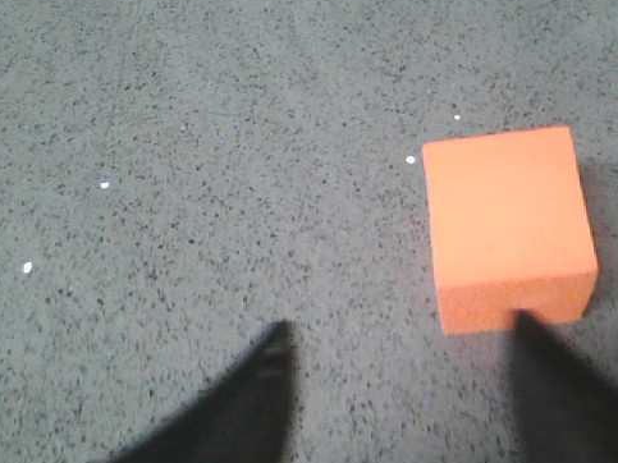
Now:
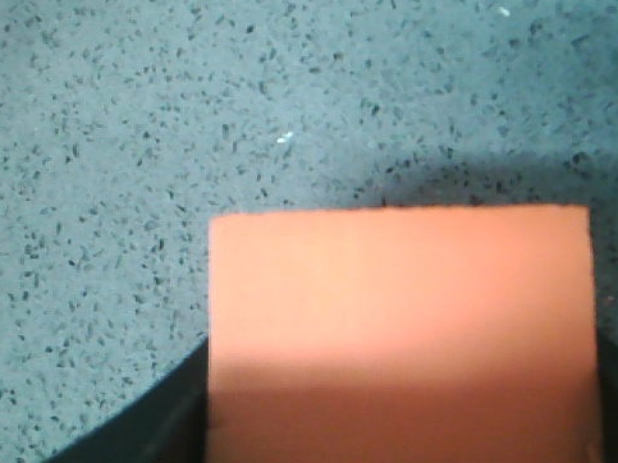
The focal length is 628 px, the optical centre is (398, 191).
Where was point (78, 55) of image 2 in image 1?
out of view
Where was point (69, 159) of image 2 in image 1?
out of view
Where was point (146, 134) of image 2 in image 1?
out of view
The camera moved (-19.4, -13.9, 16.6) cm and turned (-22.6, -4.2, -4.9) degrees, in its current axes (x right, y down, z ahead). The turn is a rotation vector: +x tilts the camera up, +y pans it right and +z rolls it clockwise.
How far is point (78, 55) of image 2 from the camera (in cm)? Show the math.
Match in image 1: out of view, so can't triangulate
Depth: about 18.2 cm
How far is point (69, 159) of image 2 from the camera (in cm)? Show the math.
Match in image 1: out of view, so can't triangulate
Depth: about 17.8 cm
